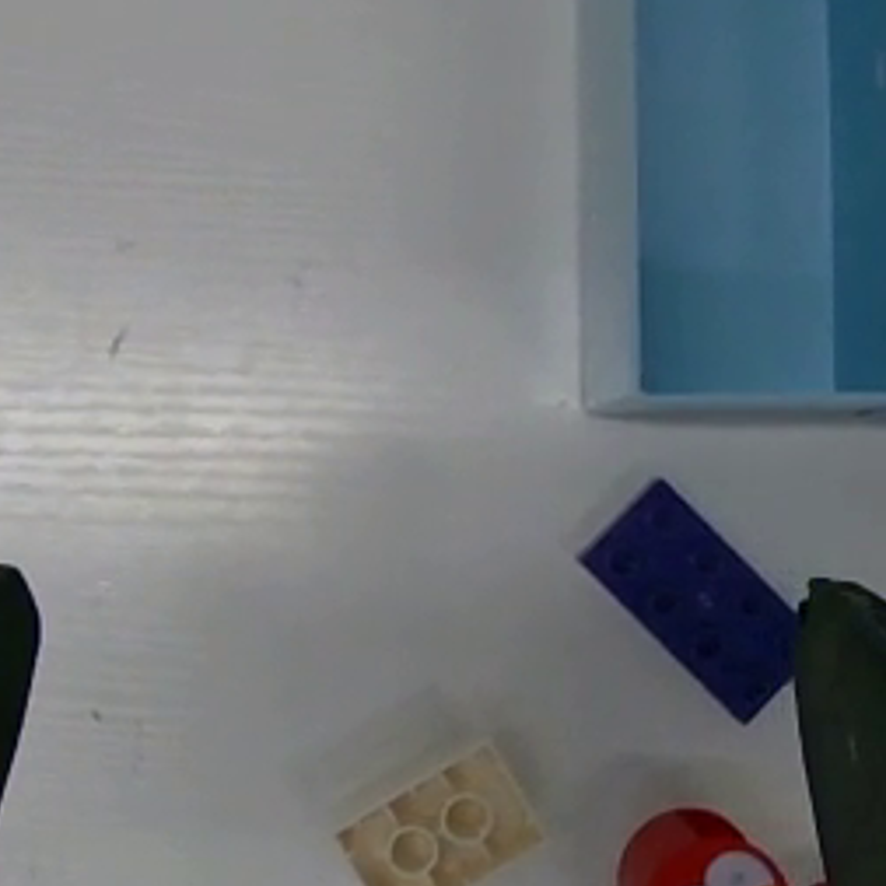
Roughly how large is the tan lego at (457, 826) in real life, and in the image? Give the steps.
True size ≈ 4.5 cm
Edges: (366, 881), (519, 789)
Size in the image = √((519 - 366)² + (881 - 789)²) = 179 px
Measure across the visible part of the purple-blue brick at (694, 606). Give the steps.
True size ≈ 3.1 cm
Edges: (660, 642), (741, 560)
Size in the image = √((741 - 660)² + (642 - 560)²) = 115 px
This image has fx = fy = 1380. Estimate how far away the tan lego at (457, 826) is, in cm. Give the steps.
Depth = focal length × true size / size in the image = 1380 × 4.5 / 179 = 34.7 cm
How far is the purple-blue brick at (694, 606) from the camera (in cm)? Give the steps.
Depth = focal length × true size / size in the image = 1380 × 3.1 / 115 = 37.2 cm
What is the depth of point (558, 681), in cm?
37.1
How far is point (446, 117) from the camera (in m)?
0.372
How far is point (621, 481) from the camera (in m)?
0.373
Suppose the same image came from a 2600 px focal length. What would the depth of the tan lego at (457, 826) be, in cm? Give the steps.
Depth = focal length × true size / size in the image = 2600 × 4.5 / 179 = 65.4 cm
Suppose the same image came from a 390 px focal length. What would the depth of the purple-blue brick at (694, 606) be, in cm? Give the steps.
Depth = focal length × true size / size in the image = 390 × 3.1 / 115 = 10.5 cm
